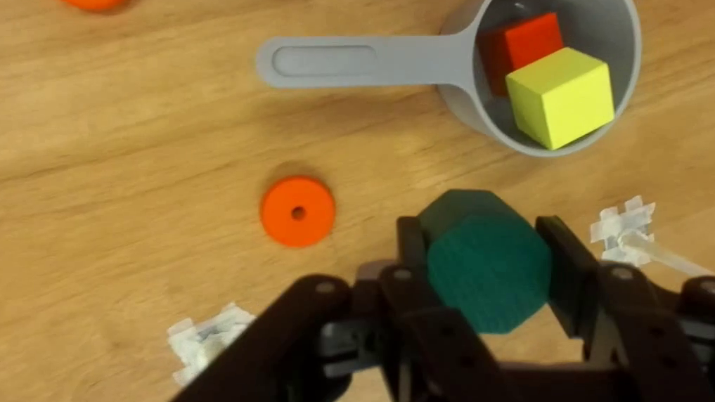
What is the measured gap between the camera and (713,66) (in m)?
0.307

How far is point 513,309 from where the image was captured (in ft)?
0.507

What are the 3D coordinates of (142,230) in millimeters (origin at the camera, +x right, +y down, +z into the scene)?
(-103, 14, 254)

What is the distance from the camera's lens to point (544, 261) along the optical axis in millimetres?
153

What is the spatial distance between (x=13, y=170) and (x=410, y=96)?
0.614 ft

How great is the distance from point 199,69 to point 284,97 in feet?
0.133

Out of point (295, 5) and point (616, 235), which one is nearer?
point (295, 5)

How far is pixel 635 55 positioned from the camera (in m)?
0.220

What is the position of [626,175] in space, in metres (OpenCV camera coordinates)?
(0.167, -0.016, 0.311)

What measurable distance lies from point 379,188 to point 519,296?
13.3 centimetres

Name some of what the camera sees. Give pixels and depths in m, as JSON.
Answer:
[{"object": "grey cup", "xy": [604, 19], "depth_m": 0.229}, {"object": "red block", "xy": [533, 39], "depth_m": 0.239}]

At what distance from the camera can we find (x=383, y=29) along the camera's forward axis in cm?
25.7

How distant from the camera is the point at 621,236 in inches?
12.56

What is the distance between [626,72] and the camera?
8.85 inches

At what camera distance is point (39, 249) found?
0.246m

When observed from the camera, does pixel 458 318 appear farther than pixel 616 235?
No

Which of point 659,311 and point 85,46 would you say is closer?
point 659,311

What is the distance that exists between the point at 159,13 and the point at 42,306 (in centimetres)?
14.8
